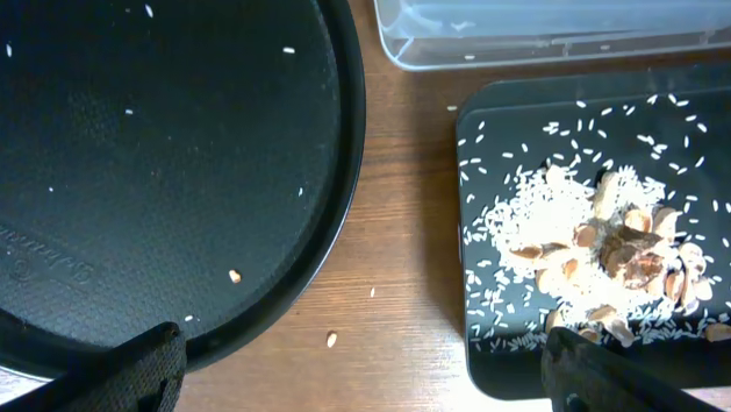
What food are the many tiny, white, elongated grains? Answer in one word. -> Rice
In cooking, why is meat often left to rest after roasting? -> Resting lets the juices redistribute so that less is lost when the meat is cut.
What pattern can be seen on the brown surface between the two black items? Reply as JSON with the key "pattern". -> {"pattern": "wood grain"}
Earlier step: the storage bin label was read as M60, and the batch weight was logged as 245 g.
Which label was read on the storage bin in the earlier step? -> The storage bin label was read as M60.
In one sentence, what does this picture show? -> A gripper is held over a wooden surface with a round black tray on the left, a rectangular black tray holding rice and tan nut-like pieces on the right, and a clear plastic tub at the top.
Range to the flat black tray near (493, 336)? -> 0.262 metres
